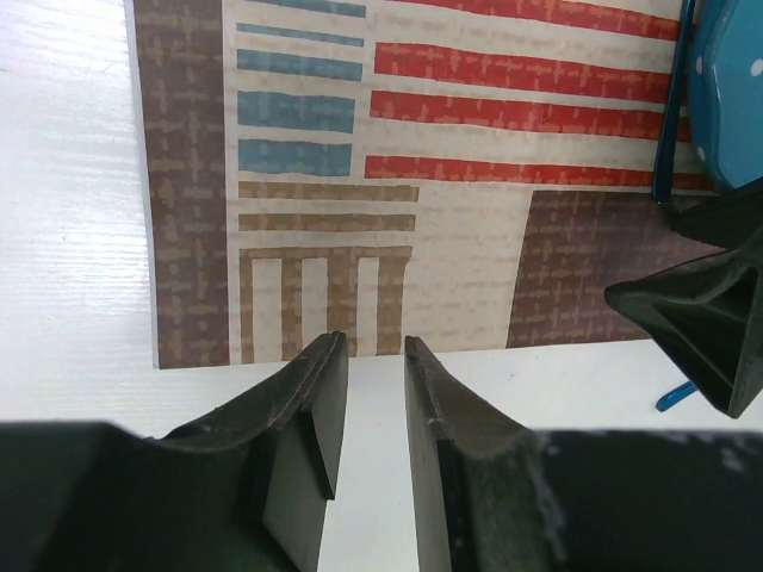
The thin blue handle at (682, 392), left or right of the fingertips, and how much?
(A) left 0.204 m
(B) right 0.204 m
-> B
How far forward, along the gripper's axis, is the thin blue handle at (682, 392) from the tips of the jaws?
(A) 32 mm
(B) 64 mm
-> B
